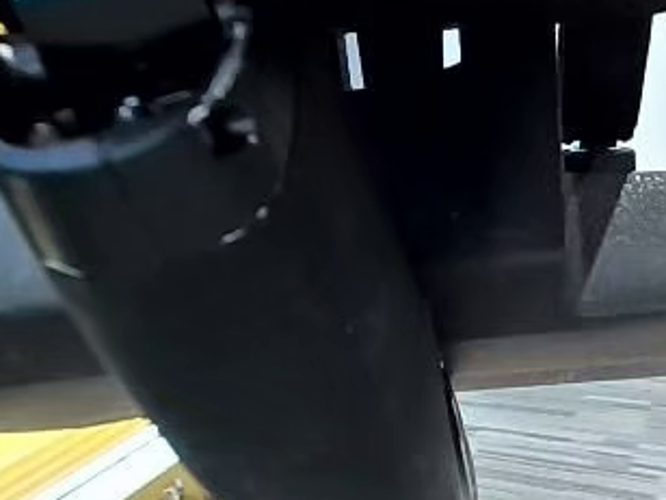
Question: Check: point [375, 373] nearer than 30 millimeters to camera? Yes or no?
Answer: No.

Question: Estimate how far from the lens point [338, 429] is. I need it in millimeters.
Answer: 73 millimeters or so.

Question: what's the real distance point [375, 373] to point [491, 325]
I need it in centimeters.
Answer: Close to 2 centimeters.

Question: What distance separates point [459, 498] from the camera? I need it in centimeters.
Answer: It's roughly 9 centimeters from the lens.

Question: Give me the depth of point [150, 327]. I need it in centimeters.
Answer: Roughly 6 centimeters from the viewpoint.

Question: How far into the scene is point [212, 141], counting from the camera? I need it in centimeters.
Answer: It's 6 centimeters away.

